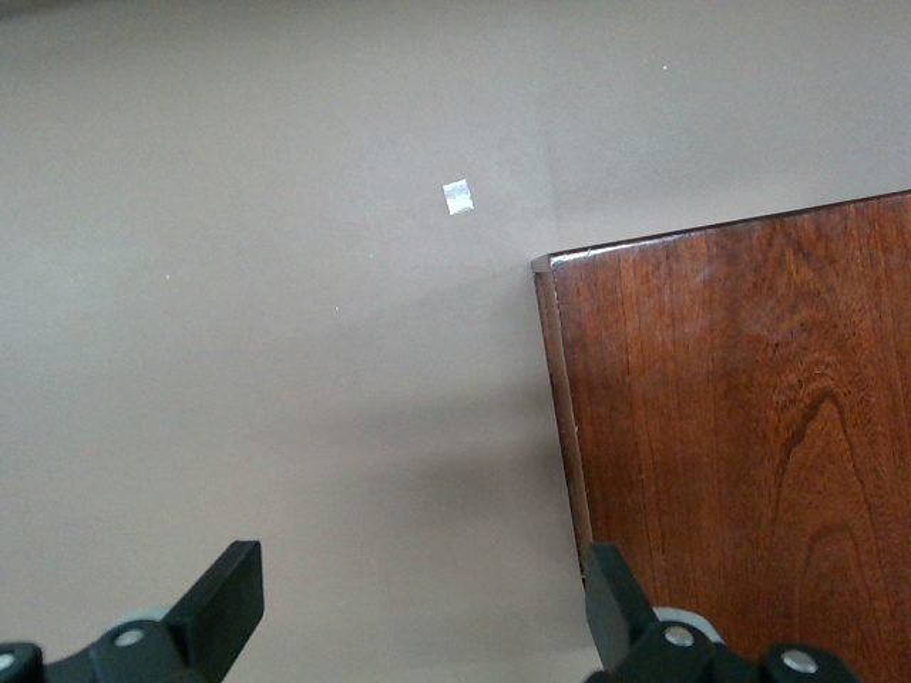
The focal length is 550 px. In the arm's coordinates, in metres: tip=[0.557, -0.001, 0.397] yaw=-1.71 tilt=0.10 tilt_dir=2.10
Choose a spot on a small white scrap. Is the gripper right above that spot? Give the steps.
Small white scrap: at (457, 192)
Going straight down, the gripper lands at: (480, 349)
Error right in the picture ≈ -0.021 m
Error up in the picture ≈ 0.156 m
Picture right, in the arm's axes = (cos(yaw), sin(yaw)) = (cos(-1.71), sin(-1.71)) = (-0.139, -0.990)
Picture up, in the arm's axes = (-sin(yaw), cos(yaw)) = (0.990, -0.139)
Move = error right × picture right + error up × picture up = -0.021 × (-0.139, -0.990) + 0.156 × (0.990, -0.139) = (0.157, -0.001) m
Target = tip + move = (0.557, -0.001) + (0.157, -0.001) = (0.714, -0.002) m
Length of the move = √(0.157² + (-0.001)²) = 0.157 m
Lined up (within 0.02 m)? 0.157 ≥ 0.02, so no
